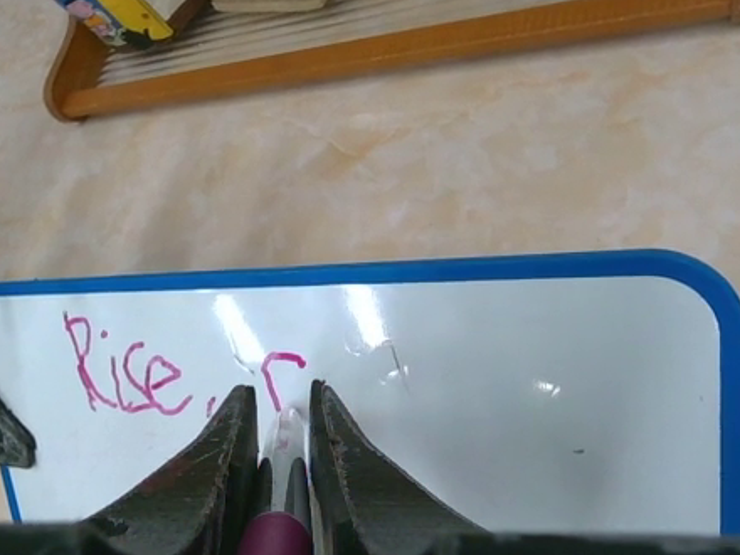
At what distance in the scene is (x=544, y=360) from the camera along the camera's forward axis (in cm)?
18.0

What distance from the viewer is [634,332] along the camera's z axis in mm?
169

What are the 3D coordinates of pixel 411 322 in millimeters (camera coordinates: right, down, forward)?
(12, 13, 193)

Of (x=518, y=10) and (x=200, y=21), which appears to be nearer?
(x=518, y=10)

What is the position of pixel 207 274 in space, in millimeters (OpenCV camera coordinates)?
(-55, -1, 221)

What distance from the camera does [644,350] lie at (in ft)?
0.555

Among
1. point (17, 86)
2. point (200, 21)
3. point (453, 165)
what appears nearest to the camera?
point (453, 165)

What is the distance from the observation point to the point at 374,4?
17.73 inches

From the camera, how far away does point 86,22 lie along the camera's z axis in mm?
501

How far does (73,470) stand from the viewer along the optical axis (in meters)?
0.272

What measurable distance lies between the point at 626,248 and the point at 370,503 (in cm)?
27.0

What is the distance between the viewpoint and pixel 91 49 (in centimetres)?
54.9

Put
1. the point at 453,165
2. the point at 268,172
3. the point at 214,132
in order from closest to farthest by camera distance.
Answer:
the point at 453,165 → the point at 268,172 → the point at 214,132

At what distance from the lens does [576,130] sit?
14.09 inches

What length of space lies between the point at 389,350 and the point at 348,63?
0.890ft

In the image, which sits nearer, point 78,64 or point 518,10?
point 518,10

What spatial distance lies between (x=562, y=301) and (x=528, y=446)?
43 mm

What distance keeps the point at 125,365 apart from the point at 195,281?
0.053 meters

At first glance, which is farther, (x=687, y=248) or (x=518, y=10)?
(x=518, y=10)

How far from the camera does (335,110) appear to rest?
0.434 m

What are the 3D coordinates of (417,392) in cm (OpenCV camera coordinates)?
(1.4, 3.4, 19.7)

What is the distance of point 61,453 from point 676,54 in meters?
0.355

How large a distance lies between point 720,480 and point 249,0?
42.9 cm
